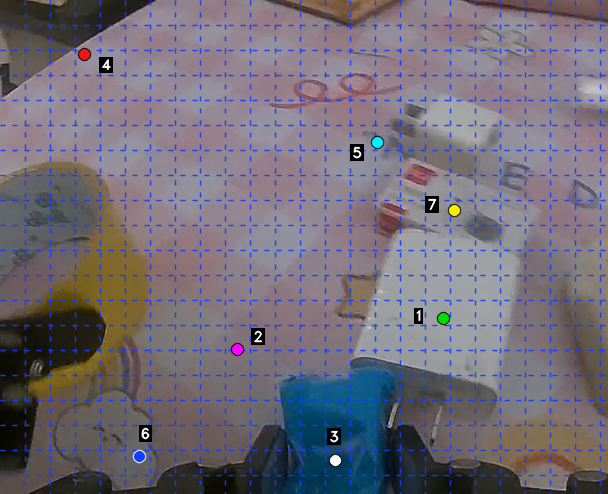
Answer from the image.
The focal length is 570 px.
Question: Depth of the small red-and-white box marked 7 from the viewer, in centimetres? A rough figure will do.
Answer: 20 cm

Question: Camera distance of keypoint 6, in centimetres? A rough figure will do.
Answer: 17 cm

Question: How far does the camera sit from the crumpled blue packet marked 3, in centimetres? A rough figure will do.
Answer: 12 cm

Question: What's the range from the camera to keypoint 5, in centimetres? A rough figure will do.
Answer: 25 cm

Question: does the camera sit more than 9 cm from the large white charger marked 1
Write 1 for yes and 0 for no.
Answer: 1

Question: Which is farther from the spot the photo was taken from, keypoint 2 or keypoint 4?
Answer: Keypoint 4

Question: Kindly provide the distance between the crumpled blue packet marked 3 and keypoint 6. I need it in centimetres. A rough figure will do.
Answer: 8 cm

